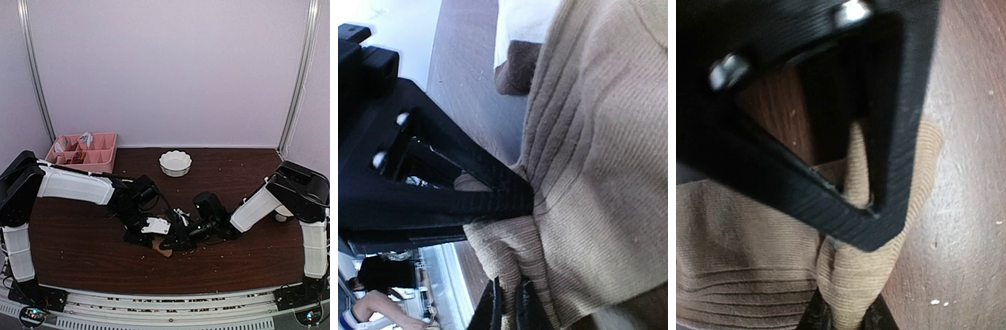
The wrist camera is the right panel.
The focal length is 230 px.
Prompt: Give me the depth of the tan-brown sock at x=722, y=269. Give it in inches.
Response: Roughly 3.7 inches.

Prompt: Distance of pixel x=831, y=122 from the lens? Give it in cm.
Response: Roughly 9.5 centimeters from the viewpoint.

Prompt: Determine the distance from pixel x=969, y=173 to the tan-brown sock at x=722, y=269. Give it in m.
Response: Roughly 0.124 meters in a straight line.

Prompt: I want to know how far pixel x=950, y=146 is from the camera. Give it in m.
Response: Maybe 0.094 meters.

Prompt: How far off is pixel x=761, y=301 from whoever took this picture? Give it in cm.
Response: Somewhere near 9.4 centimeters.

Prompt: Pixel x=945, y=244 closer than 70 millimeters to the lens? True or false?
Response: false

